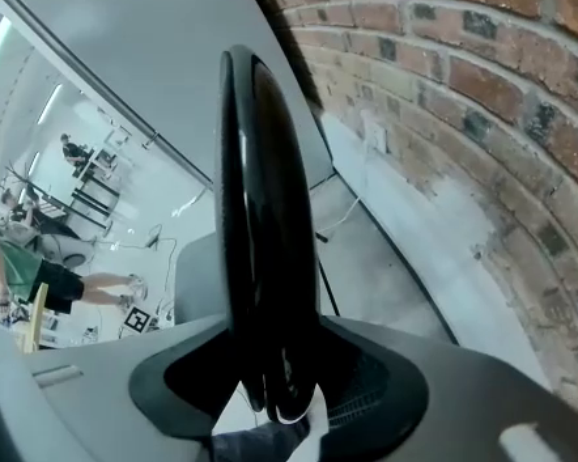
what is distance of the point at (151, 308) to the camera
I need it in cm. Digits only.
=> 109.3
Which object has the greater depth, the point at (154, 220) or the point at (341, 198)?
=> point at (154, 220)
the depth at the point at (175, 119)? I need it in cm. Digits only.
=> 52.3
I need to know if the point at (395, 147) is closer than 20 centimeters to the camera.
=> nope
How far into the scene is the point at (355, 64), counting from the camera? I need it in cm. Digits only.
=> 33.8
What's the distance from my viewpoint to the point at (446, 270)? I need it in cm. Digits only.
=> 44.8
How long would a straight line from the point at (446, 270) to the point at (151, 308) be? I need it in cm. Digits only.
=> 151.4
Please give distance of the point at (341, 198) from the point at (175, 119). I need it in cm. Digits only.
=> 75.5
